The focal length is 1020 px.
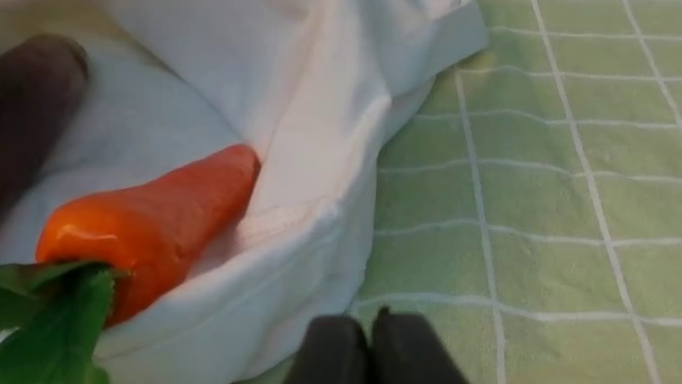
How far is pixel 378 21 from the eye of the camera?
1.431ft

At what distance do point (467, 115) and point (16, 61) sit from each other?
0.643 feet

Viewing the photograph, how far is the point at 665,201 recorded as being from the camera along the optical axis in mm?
424

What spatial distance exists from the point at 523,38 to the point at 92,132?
223 millimetres

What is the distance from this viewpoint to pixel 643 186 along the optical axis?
0.429 metres

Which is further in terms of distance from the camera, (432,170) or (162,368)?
(432,170)

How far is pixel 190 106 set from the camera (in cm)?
44.3

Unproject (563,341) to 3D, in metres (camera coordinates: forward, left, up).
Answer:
(0.358, -0.076, -0.051)

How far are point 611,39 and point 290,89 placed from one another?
0.202 metres

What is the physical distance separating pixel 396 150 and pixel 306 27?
0.244ft

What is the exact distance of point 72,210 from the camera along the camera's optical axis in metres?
0.290

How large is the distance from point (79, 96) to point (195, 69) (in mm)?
50

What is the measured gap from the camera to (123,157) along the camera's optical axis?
0.412m

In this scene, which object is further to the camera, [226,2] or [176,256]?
[226,2]

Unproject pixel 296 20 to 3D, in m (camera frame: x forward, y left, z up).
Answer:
(0.396, 0.017, 0.067)

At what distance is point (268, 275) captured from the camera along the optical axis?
1.000 ft

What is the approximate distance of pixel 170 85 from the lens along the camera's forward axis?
45.0 cm

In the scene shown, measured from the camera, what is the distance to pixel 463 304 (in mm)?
366

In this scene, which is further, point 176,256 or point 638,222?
point 638,222

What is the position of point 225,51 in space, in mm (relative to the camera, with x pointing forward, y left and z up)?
(426, 49, 59)
